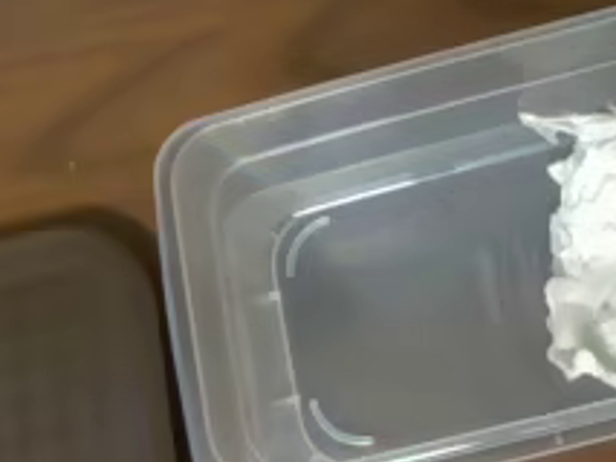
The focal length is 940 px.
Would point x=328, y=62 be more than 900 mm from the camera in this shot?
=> No.
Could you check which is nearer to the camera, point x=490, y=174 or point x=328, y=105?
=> point x=328, y=105
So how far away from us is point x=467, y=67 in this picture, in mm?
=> 334
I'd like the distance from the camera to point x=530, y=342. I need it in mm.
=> 386
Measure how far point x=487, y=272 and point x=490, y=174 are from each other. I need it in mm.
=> 44
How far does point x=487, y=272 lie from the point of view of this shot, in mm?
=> 398
